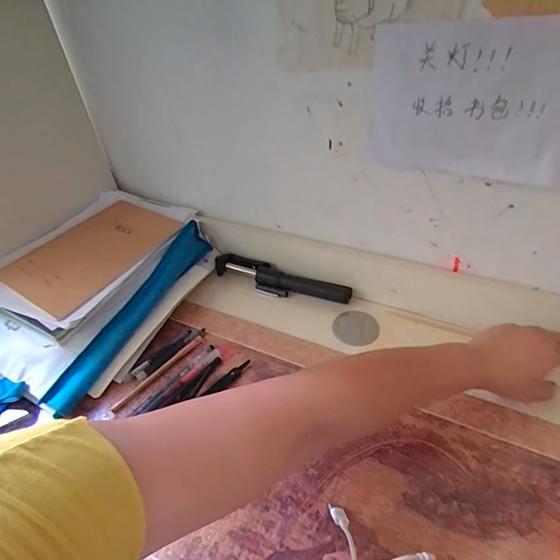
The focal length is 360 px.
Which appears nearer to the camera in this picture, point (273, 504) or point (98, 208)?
point (273, 504)

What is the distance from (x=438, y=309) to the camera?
0.543m

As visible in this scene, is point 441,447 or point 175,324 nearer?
point 441,447

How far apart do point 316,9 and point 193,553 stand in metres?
0.578

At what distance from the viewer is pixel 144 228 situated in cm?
66.2

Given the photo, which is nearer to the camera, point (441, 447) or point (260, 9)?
point (441, 447)

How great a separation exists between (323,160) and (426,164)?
138 millimetres

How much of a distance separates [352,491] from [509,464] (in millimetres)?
167

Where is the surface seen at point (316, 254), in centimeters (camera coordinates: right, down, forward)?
(6.3, -4.3, 61.8)

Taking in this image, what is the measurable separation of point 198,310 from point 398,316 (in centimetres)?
32.9

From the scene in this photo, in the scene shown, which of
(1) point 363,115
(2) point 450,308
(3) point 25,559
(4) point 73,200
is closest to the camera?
(3) point 25,559

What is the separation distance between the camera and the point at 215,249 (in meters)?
0.674

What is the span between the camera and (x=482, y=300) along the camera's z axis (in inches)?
20.03

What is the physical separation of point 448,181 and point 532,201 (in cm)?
9.0

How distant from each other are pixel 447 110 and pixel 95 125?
0.427 m

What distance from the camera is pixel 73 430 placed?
20.8 cm

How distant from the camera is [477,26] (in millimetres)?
343

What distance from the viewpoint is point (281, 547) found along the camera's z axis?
0.341 m

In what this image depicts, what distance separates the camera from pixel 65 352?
1.615ft

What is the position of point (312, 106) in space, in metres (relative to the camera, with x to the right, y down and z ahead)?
(0.042, -0.224, 0.470)

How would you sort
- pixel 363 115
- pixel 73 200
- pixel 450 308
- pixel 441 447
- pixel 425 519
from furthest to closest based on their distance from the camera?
pixel 73 200, pixel 450 308, pixel 363 115, pixel 441 447, pixel 425 519

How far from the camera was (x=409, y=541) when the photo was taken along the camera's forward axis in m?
0.335

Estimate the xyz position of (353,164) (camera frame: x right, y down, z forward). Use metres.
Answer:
(0.098, -0.153, 0.483)
